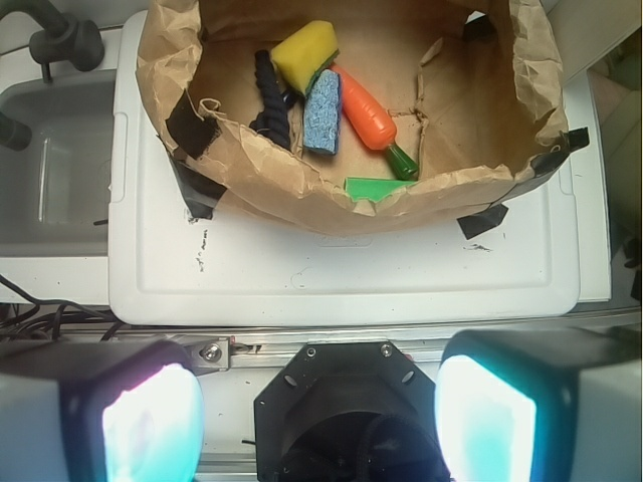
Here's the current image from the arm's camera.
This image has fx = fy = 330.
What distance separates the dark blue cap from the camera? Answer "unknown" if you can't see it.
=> unknown
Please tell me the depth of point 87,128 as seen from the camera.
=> 37.3cm
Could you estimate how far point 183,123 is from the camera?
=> 17.0cm
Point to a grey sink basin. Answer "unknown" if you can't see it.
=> 51,171
